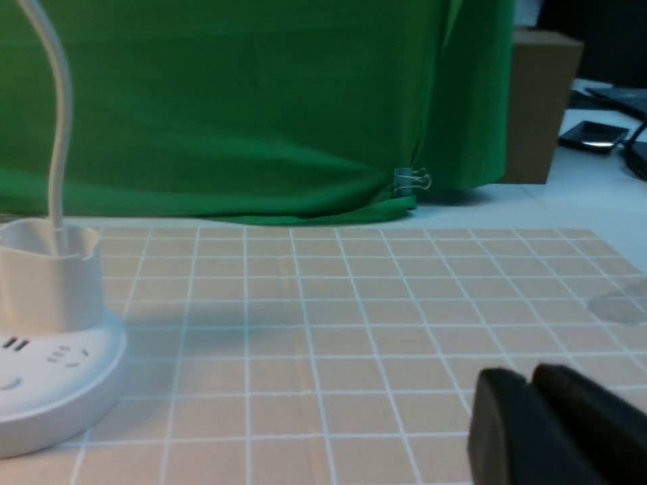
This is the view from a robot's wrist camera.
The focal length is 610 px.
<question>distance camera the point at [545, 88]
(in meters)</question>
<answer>0.78</answer>
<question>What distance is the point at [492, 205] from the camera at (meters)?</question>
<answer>0.75</answer>
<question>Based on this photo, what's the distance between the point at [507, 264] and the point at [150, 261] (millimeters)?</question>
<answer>342</answer>
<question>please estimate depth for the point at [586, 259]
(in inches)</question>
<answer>25</answer>
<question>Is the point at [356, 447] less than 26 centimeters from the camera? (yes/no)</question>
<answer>no</answer>
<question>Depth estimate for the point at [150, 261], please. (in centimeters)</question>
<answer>55</answer>
